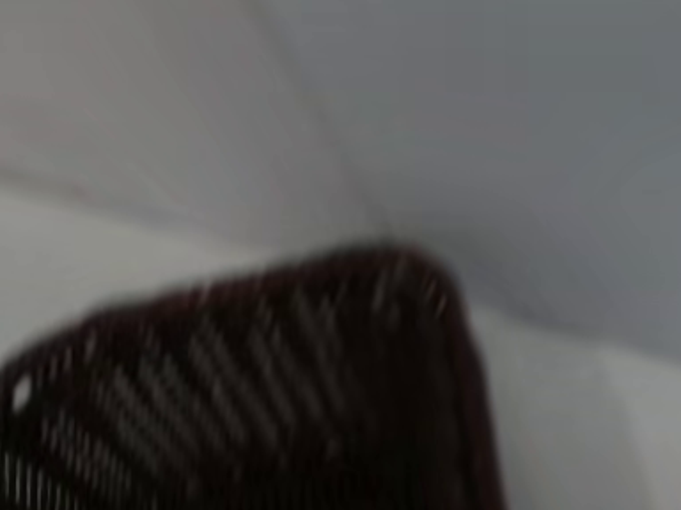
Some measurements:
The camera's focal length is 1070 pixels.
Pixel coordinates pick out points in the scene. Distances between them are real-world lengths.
Input: What's the distance between the spot at pixel (394,404) and the spot at pixel (192,498)? Roughly is fine.
Output: 11 cm
Input: What's the distance between the spot at pixel (522,491) and the spot at pixel (339,431)? Roughly is fine.
Output: 9 cm
Input: How far does the camera sit from the spot at pixel (522,491)? Roughly is fine.
Output: 45 cm
Input: In this picture, how far from the camera is the spot at pixel (250,464)? Roughly is fine.
Output: 51 cm
Input: What distance is the spot at pixel (339,431) from the camera at? Roughly is fine.
Output: 50 cm
Input: distance from camera to the spot at pixel (192,498)? Roughly is fine.
Output: 51 cm
Input: What distance separates the spot at pixel (394,404) from the camera? Roughly is fine.
Output: 48 cm
